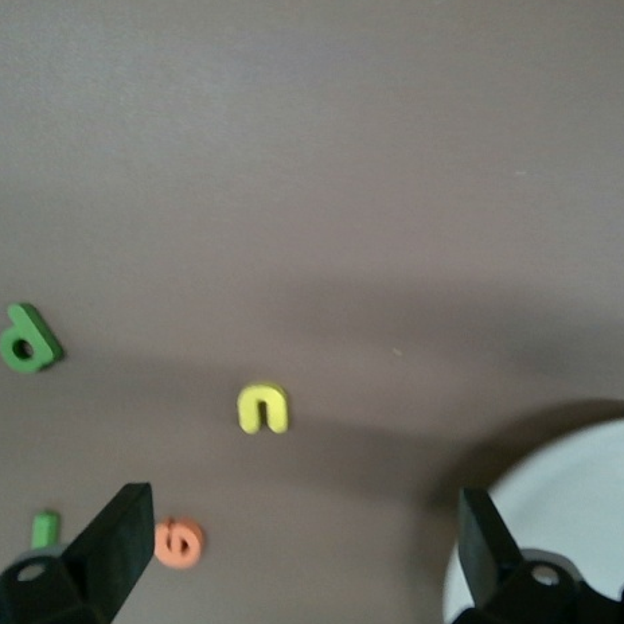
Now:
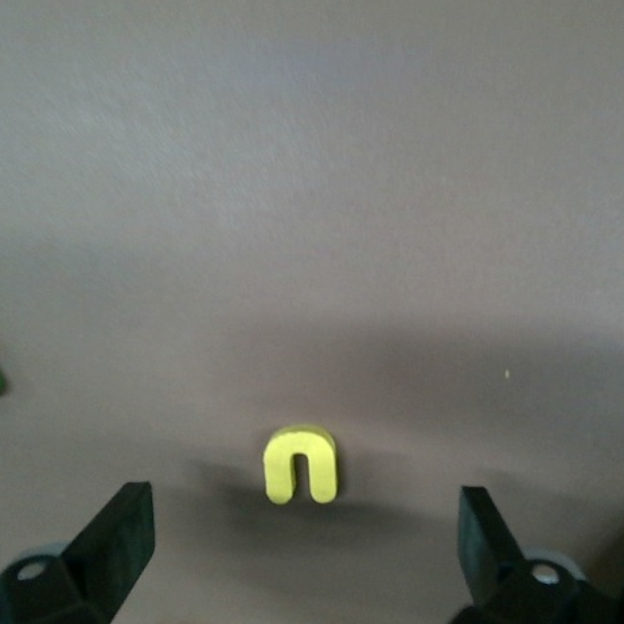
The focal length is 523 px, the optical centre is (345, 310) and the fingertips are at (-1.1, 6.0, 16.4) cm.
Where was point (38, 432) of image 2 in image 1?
[87, 385]
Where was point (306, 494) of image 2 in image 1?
[267, 427]
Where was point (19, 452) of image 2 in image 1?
[74, 398]
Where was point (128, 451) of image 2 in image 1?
[148, 398]
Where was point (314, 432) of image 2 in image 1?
[271, 386]
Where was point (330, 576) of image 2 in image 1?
[284, 478]
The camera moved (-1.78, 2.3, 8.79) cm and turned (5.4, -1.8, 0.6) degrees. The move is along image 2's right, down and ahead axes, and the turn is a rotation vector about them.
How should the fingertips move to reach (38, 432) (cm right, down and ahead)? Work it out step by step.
Same point in image 1: (87, 385)
Lens distortion: small
Without the rotation = (87, 385) rotated by (-5.4, 1.8, -0.6) degrees = (104, 437)
Shift in x = 104 - 38 = 66 px
Pixels from centre = 104 - 345 = -241 px
Depth = (focal length × move right - pixels from centre × move ahead) / shift = (523 × (-1.78) - (-241) × 8.79) / 66 = (-930.94 - (-2118.39)) / 66 = 1187.45 / 66 = 18.0 cm
Right of the camera ≈ -10.7 cm
Down from the camera ≈ 4.3 cm
From the fingertips = (right, down, depth) - fingertips = (-10.7, 4.3, 18.0) - (-1.1, 6.0, 16.4) = (-9.6, -1.7, 1.6) cm
If I closed now, would that point be between the fingertips? no
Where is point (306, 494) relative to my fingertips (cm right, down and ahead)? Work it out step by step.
Same point in image 1: (267, 427)
Lens distortion: small
Without the rotation = (267, 427) rotated by (-5.4, 1.8, -0.6) degrees = (283, 480)
Shift in x = 283 - 306 = -23 px
Pixels from centre = 283 - 345 = -62 px
Depth = (focal length × move right - pixels from centre × move ahead) / shift = (523 × (-1.78) - (-62) × 8.79) / (-23) = (-930.94 - (-544.98)) / (-23) = -385.96 / (-23) = 16.8 cm
Right of the camera = (x - centre x) × depth / focal length = (306 - 345) × 16.8 / 523 = -1.3 cm
Down from the camera = (y - centre y) × depth / focal length = (494 - 310) × 16.8 / 523 = 5.9 cm
From the fingertips = (right, down, depth) - fingertips = (-1.3, 5.9, 16.8) - (-1.1, 6.0, 16.4) = (-0.2, -0.1, 0.4) cm
If I closed now, would that point be between the fingertips? yes
